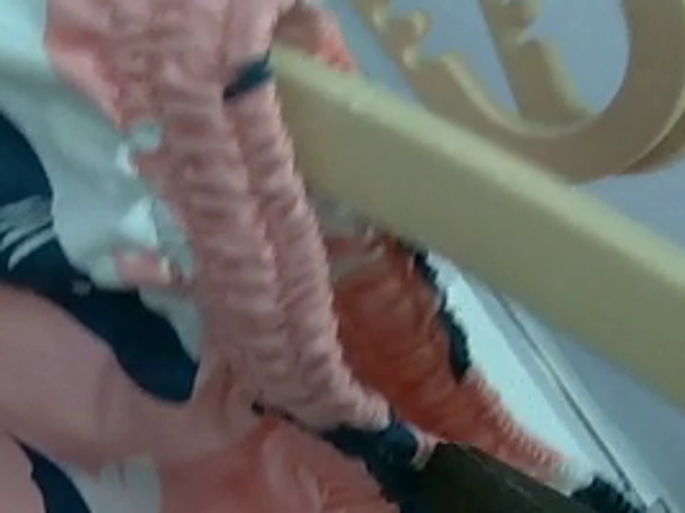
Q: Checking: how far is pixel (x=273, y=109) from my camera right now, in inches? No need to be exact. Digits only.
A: 6
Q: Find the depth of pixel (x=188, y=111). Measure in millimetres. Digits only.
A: 144
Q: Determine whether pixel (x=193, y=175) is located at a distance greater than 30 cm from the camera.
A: no
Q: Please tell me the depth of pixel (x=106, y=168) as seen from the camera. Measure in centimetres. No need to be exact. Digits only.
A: 16
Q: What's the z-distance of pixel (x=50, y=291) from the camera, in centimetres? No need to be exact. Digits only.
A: 18
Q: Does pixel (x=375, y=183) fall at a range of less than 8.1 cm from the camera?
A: no
